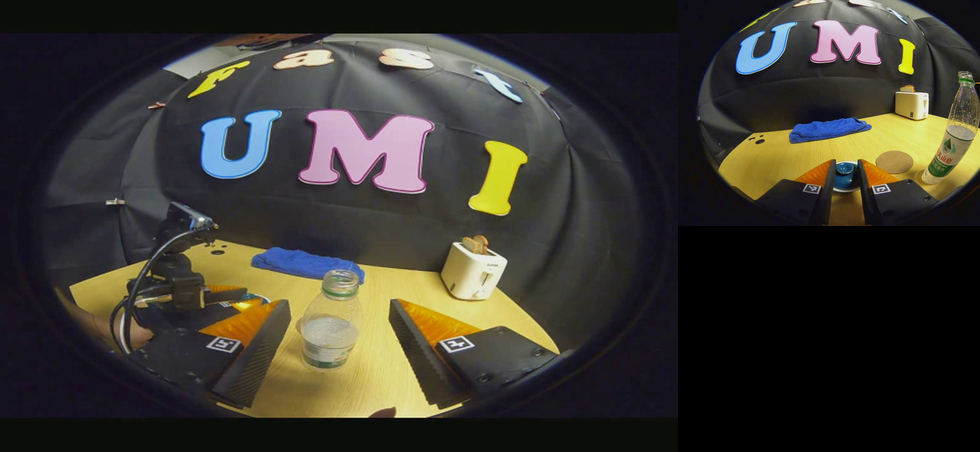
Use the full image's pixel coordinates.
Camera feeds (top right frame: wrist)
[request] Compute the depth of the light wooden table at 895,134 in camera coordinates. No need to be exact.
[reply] 30 cm
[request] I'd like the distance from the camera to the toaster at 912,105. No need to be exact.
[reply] 39 cm
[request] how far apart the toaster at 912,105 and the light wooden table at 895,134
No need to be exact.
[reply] 25 cm
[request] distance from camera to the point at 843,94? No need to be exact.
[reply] 47 cm
